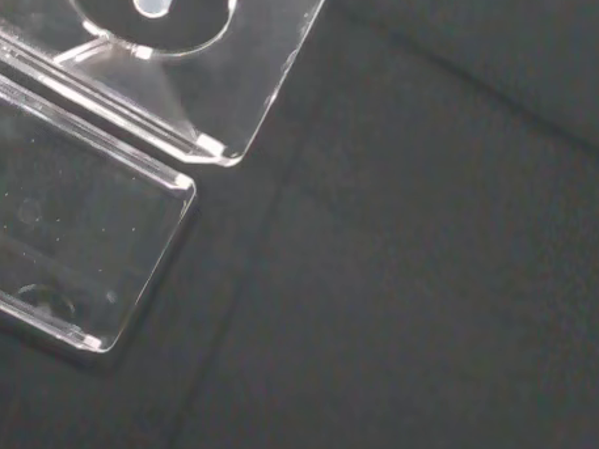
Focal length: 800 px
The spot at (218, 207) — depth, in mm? 400 mm
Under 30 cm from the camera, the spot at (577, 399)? nope
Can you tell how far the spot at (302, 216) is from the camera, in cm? 42 cm
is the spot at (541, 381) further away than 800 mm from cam nope
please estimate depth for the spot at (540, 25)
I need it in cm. 54 cm
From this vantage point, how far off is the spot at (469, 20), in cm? 51 cm
